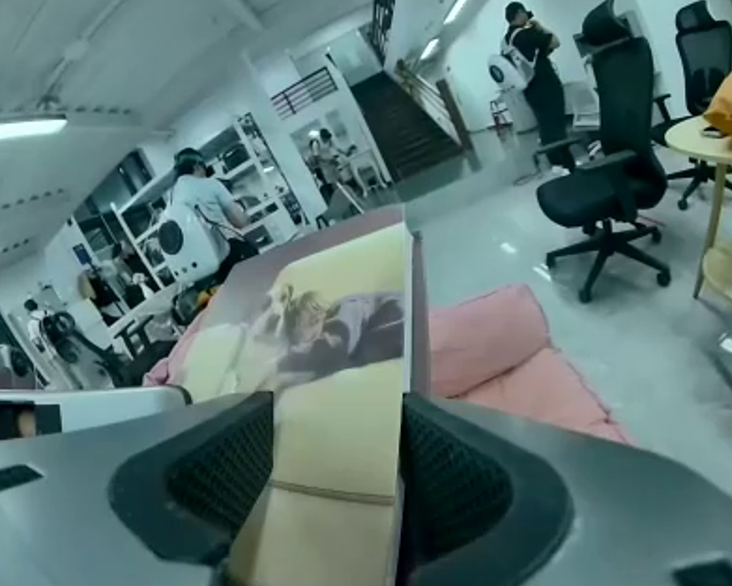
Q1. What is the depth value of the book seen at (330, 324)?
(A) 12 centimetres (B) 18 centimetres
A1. A

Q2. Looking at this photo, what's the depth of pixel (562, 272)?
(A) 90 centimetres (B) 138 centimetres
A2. B

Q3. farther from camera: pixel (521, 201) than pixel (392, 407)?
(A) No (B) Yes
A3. B

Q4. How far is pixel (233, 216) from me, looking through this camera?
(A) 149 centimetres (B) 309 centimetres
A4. A

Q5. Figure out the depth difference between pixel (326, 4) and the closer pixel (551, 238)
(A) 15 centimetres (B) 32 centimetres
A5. B

